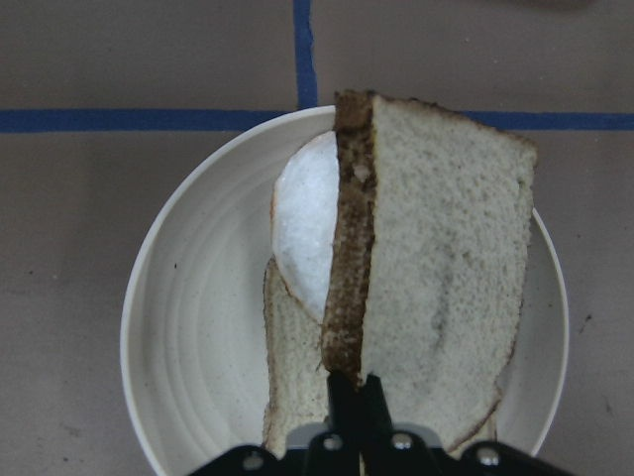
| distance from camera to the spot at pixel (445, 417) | 0.183 m |
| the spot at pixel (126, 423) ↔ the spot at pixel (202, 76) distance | 0.159 m |
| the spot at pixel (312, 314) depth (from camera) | 0.193 m |
